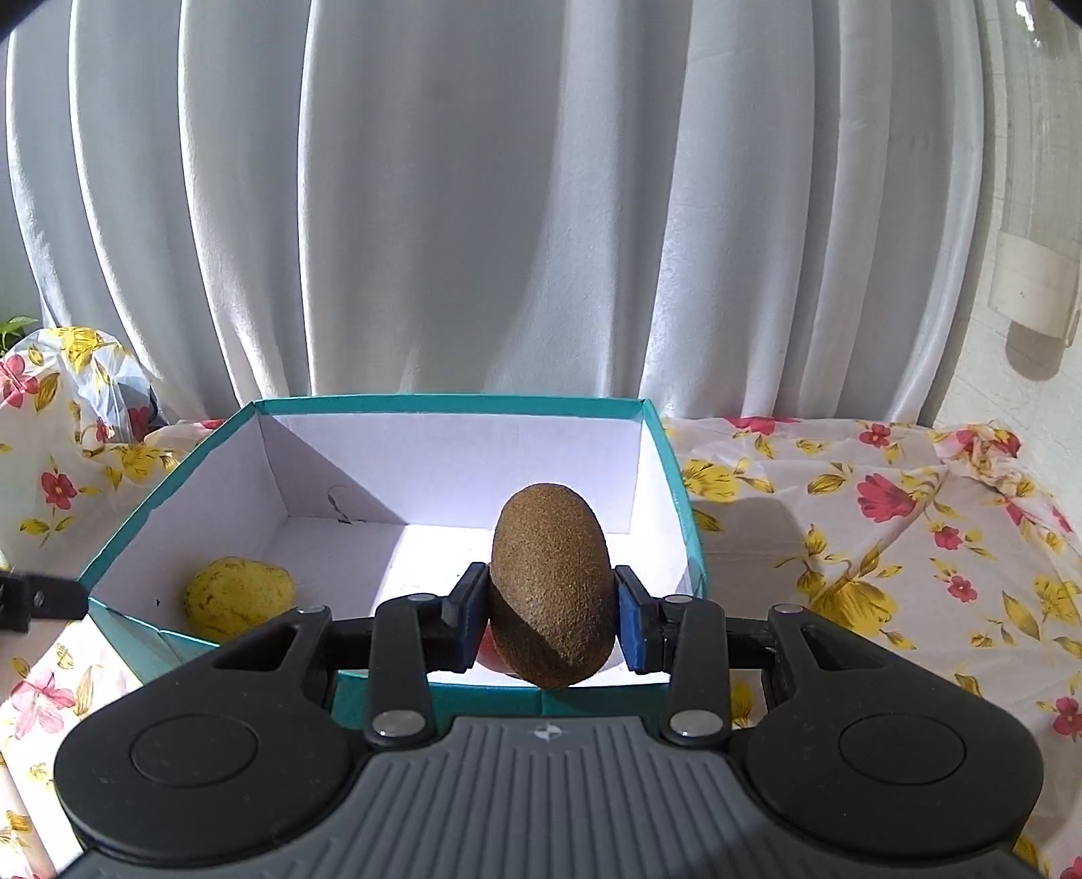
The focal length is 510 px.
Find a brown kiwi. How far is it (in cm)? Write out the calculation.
Location: (550, 582)
Endpoints: (489, 586), (615, 586)
Span in pixels = 615 − 489 = 126 px
True span ≈ 3.1 cm
Distance from the camera = focal length × true span ÷ span in pixels = 510 × 3.1 ÷ 126 = 12.5 cm
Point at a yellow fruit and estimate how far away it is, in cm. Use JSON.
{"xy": [237, 596], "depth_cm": 24.1}
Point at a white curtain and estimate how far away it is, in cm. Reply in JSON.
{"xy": [542, 203], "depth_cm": 42.1}
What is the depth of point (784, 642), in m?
0.074
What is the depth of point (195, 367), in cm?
49.2
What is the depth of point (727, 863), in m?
0.033
